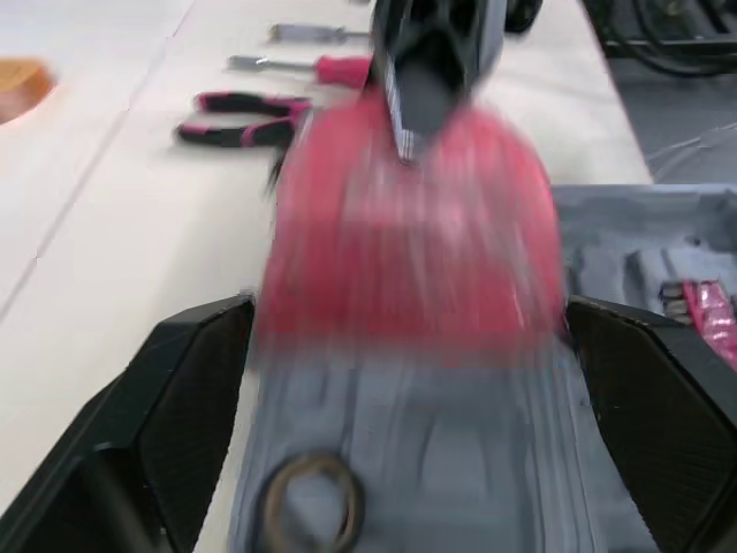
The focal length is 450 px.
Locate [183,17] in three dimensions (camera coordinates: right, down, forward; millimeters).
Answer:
(-205, -284, 493)

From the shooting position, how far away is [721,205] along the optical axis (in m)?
0.246

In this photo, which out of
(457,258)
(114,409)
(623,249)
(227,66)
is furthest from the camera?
(227,66)

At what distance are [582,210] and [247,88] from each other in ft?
0.968

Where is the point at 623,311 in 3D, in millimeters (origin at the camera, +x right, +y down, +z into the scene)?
(50, 7, 86)

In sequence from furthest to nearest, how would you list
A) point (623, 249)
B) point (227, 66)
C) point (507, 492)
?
point (227, 66) → point (623, 249) → point (507, 492)

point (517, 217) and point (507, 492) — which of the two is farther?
point (507, 492)

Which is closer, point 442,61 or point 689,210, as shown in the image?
point 442,61

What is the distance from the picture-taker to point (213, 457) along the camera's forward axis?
7.5 cm

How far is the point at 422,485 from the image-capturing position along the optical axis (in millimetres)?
185

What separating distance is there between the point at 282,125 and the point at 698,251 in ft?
0.891

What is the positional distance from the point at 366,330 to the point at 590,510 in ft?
0.442

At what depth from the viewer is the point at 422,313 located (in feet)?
0.298

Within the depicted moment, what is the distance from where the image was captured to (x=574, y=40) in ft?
1.262

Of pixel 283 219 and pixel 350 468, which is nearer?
pixel 283 219

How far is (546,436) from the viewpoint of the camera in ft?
0.607

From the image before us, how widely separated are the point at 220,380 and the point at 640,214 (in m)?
0.255

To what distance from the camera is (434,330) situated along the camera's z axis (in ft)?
0.297

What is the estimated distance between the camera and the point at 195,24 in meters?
0.480

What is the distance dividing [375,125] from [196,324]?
57 mm

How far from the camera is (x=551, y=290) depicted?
92 millimetres

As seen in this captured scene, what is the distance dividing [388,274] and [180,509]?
5.4 centimetres

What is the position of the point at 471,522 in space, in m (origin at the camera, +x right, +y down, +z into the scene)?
(0.041, 0.099, 0.176)
